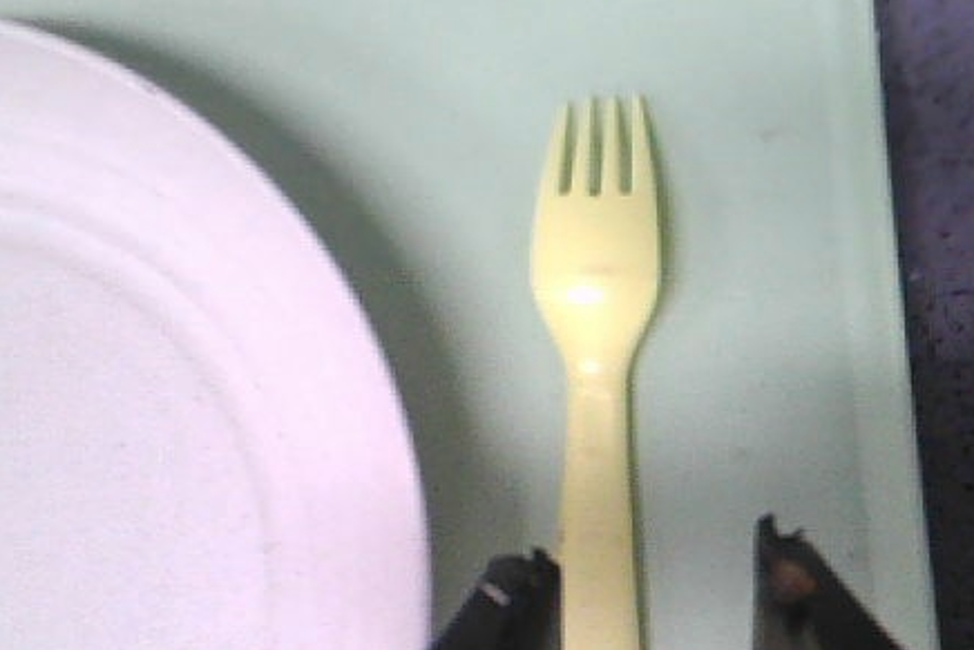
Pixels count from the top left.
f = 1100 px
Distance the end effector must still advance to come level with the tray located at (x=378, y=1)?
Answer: The along-axis distance from the fingertips to the tray located at (x=378, y=1) works out to 144 mm.
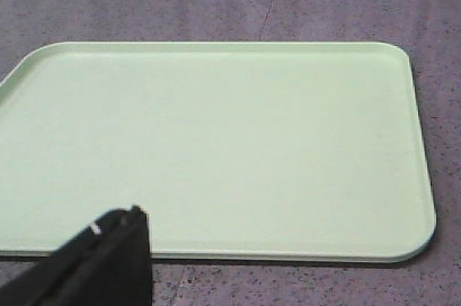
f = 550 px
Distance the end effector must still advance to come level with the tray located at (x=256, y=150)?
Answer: The along-axis distance from the fingertips to the tray located at (x=256, y=150) works out to 297 mm.
